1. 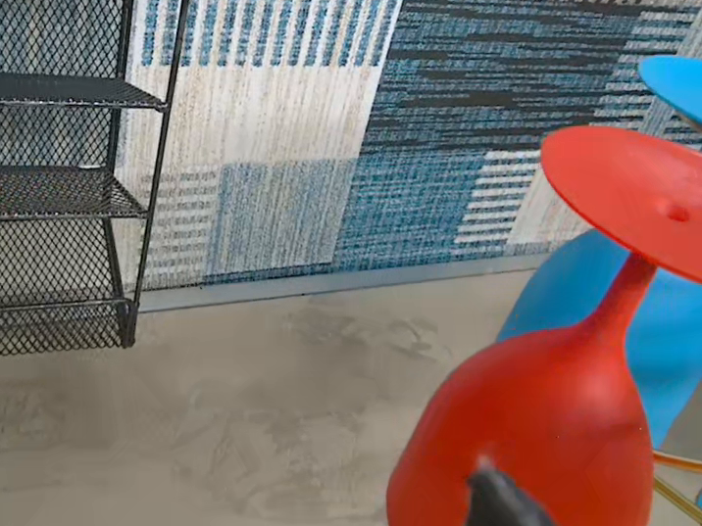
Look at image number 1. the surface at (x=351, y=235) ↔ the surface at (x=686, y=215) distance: 45.2 centimetres
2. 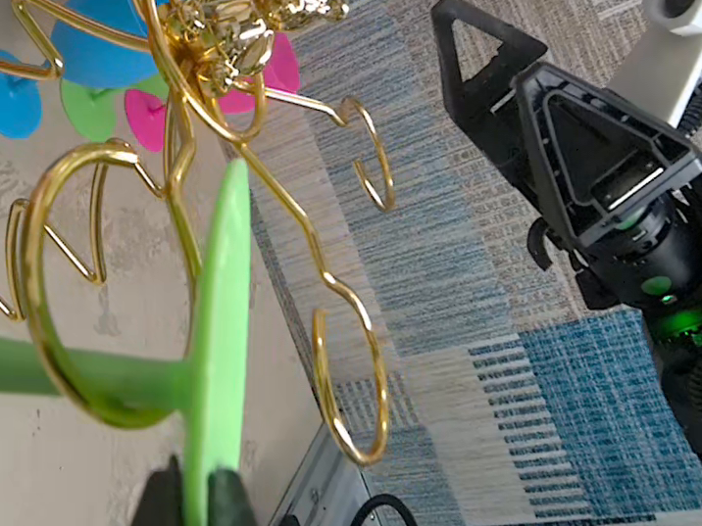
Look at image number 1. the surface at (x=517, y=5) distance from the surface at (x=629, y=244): 43.5 centimetres
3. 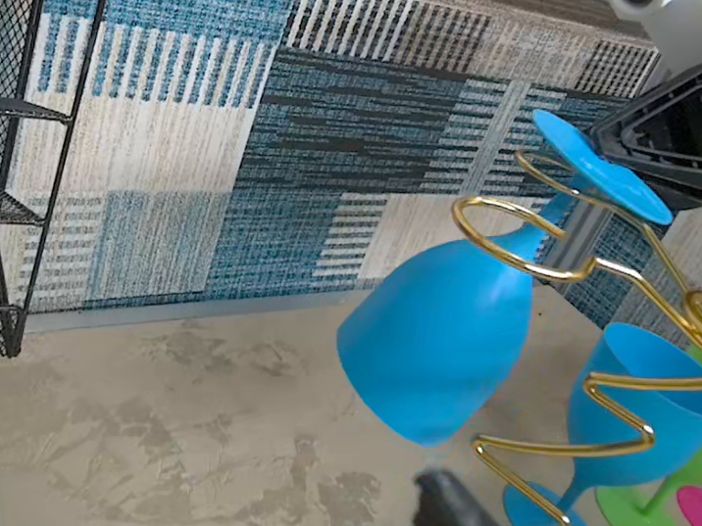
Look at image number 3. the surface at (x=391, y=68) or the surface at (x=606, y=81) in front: The surface at (x=391, y=68)
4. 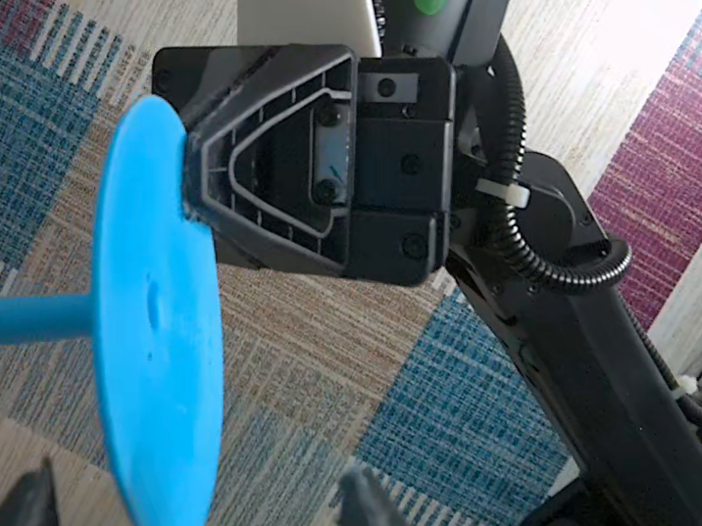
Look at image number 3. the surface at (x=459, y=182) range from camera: 83.8 centimetres
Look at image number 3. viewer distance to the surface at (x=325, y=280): 79.3 centimetres
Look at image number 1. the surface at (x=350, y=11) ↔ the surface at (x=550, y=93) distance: 24.4 centimetres
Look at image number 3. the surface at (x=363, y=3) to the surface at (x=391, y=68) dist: 8.4 centimetres
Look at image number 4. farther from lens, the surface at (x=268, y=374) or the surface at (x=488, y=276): The surface at (x=268, y=374)
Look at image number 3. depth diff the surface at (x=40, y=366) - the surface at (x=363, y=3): -8.5 centimetres
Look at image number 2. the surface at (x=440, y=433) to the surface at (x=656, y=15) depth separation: 54.7 centimetres
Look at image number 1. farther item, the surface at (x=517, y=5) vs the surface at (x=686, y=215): The surface at (x=517, y=5)
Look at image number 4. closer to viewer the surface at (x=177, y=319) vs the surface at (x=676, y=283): The surface at (x=177, y=319)
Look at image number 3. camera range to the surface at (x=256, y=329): 66.2 centimetres
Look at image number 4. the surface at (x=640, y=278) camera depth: 79.1 centimetres
